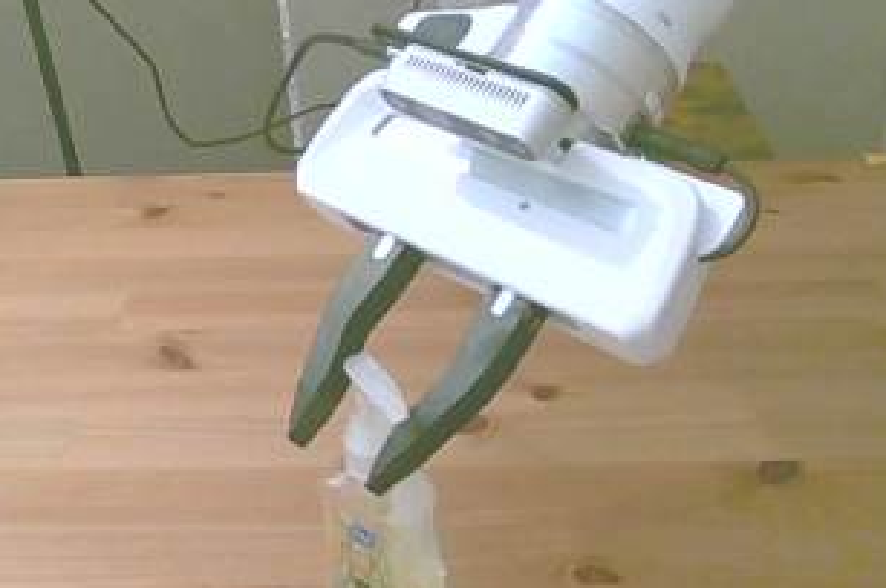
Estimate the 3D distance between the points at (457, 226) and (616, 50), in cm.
10.2
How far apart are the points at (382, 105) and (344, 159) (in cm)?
3.2
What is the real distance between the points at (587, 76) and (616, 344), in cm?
11.4
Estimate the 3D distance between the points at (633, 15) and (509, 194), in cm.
9.4
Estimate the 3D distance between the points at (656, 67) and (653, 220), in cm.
7.7
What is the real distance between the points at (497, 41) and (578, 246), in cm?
10.3
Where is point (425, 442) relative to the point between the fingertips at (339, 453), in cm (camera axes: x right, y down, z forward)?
3.7, -0.7, -1.1
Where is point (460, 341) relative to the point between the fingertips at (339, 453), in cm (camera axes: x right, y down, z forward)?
5.2, -5.0, -1.2
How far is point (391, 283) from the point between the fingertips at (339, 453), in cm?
7.9
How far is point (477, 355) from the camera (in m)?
0.471
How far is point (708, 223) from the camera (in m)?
0.462
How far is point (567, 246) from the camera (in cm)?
46.9
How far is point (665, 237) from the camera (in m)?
0.453
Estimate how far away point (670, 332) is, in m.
0.456
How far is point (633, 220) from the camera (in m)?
0.465
